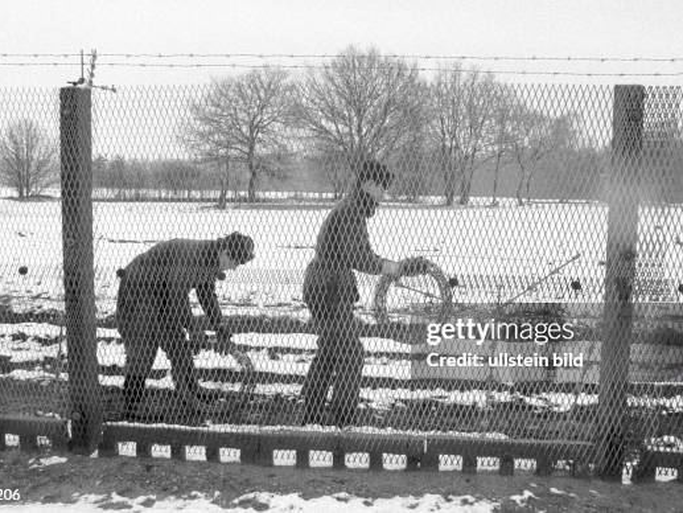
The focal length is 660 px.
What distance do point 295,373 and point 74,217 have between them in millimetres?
2448

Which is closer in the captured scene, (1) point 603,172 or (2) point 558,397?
(1) point 603,172

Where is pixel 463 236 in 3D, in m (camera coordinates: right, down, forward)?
(0.74, -0.12, 4.01)

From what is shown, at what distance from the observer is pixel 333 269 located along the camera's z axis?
4344 mm

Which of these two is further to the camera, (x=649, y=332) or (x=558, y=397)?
(x=558, y=397)

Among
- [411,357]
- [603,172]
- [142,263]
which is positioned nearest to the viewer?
[603,172]

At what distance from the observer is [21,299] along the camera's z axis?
8.74 meters

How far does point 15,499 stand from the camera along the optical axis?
12.1 feet

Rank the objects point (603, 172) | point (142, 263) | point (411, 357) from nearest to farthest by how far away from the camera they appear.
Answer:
point (603, 172), point (142, 263), point (411, 357)

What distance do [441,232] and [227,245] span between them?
140 cm

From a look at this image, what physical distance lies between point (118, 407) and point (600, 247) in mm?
3614

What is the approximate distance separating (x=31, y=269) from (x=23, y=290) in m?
2.72

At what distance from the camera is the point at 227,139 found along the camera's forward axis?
410cm

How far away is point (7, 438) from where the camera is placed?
447 cm

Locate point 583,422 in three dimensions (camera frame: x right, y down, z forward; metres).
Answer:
(1.67, 1.15, 4.56)

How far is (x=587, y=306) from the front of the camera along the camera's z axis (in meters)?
4.64

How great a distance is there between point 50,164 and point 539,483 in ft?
11.9

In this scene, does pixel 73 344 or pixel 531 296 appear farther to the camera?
pixel 531 296

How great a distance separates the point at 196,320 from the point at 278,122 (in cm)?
182

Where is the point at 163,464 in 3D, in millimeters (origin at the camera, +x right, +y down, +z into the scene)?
(-1126, 1314, 4143)

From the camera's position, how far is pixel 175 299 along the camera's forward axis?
456 cm

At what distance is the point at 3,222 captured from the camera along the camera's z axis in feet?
14.4

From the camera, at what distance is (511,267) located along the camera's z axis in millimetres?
4498
